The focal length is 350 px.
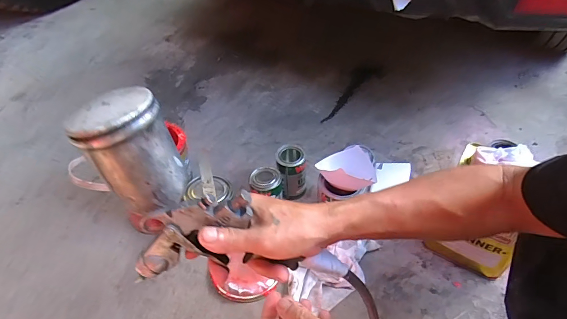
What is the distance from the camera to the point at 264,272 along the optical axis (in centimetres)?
36.3

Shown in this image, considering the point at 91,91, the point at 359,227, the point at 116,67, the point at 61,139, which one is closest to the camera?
the point at 359,227

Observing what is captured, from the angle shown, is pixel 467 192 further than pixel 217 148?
No

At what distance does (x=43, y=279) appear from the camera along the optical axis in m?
0.743

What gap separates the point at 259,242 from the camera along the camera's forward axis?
322 millimetres

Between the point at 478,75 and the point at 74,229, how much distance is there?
1.352 metres

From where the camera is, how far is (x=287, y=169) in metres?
0.811

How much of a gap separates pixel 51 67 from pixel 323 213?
1358 mm

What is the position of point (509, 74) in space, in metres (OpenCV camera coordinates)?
(0.810, -0.304, 1.237)

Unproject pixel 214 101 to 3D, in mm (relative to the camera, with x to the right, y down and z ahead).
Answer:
(-226, -191, 1164)

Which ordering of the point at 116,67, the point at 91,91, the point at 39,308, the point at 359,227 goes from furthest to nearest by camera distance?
the point at 116,67 → the point at 91,91 → the point at 39,308 → the point at 359,227

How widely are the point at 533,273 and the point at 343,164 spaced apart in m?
0.424

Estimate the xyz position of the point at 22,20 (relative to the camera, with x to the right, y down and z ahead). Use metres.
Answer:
(-1.109, -0.588, 1.532)

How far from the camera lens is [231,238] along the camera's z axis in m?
0.324

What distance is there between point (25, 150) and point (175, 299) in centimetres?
65.2

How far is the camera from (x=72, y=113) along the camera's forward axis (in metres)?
1.120

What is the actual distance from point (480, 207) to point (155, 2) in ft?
5.664

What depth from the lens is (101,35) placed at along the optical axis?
1.531m

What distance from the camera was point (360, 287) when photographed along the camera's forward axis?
0.418 m

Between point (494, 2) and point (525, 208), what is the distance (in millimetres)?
563

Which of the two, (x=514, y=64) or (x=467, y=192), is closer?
(x=467, y=192)

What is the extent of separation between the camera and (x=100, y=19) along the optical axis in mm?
1616

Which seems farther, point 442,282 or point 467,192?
point 442,282
